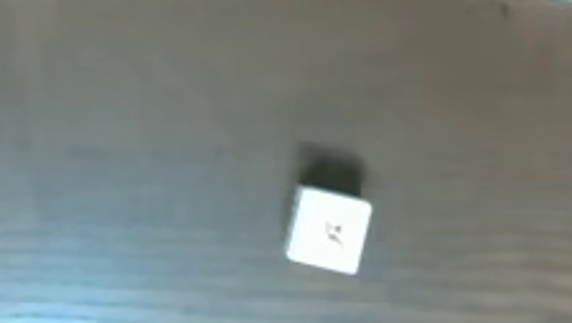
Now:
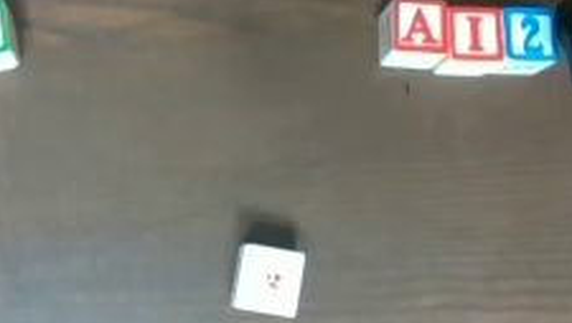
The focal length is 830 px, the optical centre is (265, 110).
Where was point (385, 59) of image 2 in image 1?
out of view
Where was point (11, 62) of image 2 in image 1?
out of view
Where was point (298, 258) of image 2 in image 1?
[363, 207]
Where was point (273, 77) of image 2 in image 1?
out of view
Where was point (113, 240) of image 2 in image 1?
[155, 169]
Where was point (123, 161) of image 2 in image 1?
[170, 81]
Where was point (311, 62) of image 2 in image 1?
out of view
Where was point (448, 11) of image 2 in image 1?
out of view
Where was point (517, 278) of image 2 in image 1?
out of view
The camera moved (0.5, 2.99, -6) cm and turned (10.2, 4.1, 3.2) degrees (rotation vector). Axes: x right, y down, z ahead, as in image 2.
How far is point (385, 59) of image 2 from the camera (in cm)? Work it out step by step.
Match in image 1: out of view, so can't triangulate
Depth by eye: about 44.5 cm
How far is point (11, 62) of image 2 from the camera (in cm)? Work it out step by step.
Match in image 1: out of view, so can't triangulate
Depth by eye: about 42.0 cm
